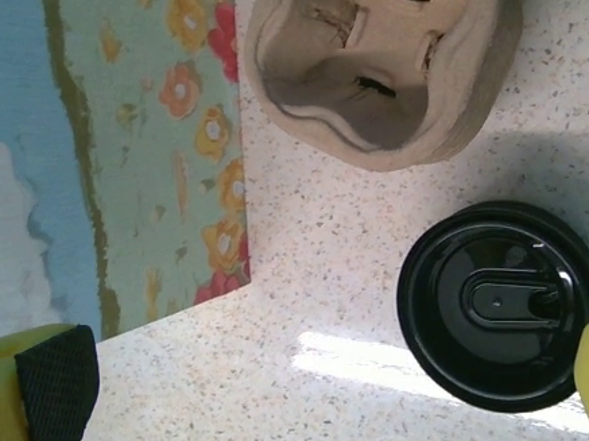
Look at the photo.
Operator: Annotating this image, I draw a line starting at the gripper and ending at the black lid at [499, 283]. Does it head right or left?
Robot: right
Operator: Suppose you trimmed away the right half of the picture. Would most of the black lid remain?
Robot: no
